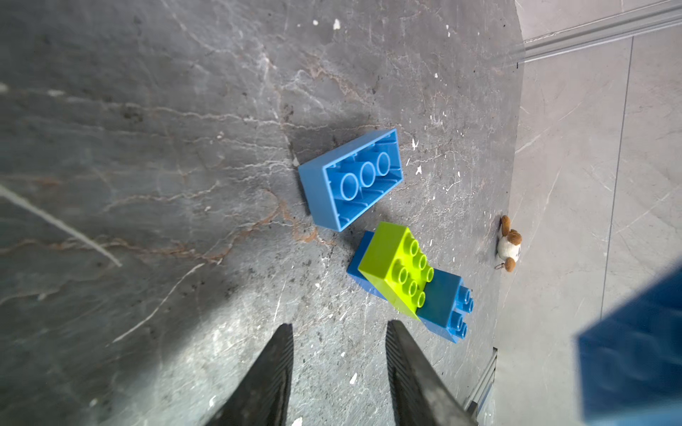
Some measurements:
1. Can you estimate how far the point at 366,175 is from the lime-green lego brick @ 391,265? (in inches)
1.9 inches
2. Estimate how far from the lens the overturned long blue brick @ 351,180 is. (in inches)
4.8 inches
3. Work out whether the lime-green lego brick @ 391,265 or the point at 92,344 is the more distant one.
the lime-green lego brick @ 391,265
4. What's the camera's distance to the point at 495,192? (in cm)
46.4 centimetres
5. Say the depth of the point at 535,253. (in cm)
59.1 centimetres
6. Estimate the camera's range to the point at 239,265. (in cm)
10.5 centimetres
